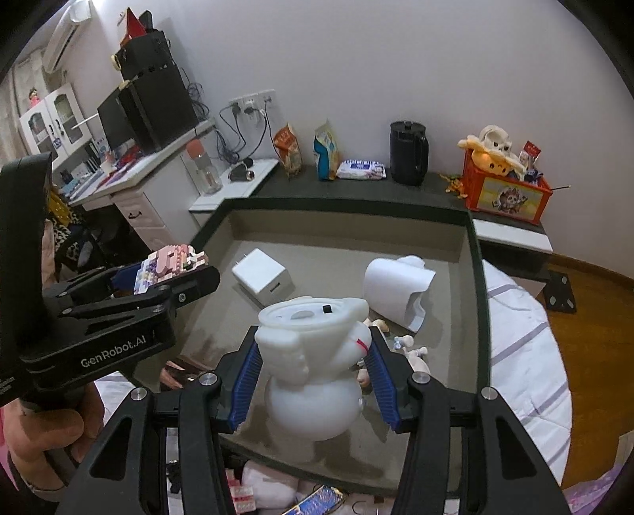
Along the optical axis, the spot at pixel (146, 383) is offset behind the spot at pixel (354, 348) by 8.4 centimetres.
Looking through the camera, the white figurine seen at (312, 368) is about 8.3 centimetres away.
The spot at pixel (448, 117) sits 68.7 centimetres from the camera.
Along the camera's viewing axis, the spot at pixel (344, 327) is 9.0 centimetres out.
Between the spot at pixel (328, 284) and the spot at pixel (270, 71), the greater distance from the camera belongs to the spot at pixel (270, 71).
